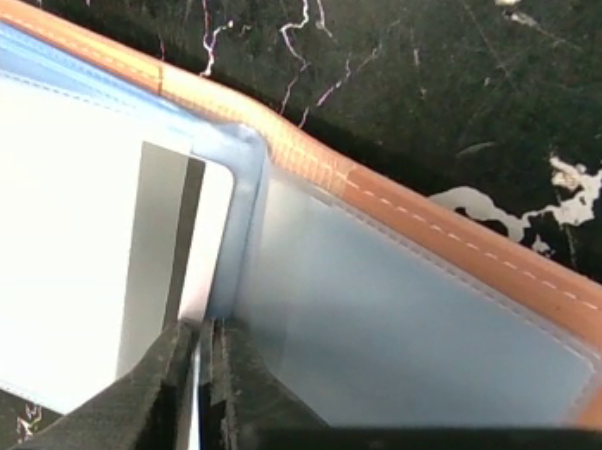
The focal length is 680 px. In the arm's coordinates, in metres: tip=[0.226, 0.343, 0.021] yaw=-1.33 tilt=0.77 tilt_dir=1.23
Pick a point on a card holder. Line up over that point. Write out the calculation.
Card holder: pixel (589, 359)
Where the gripper would land: (199, 331)
Offset right in the picture: about 0.074 m
Offset up in the picture: about 0.026 m, after correcting for the viewing angle (in raw pixels, the point is below the landing spot)
Picture right, in the arm's axes = (cos(yaw), sin(yaw)) = (cos(-1.33), sin(-1.33)) = (0.238, -0.971)
Picture up, in the arm's axes = (-sin(yaw), cos(yaw)) = (0.971, 0.238)
Move = offset right * picture right + offset up * picture up = 0.074 * (0.238, -0.971) + 0.026 * (0.971, 0.238) = (0.043, -0.066) m
Target = tip + move = (0.226, 0.343) + (0.043, -0.066) = (0.269, 0.277) m
Distance to move = sqrt(0.043^2 + (-0.066)^2) = 0.079 m
Lined up to begin with (within 0.02 m)? 0.079 >= 0.02, so no
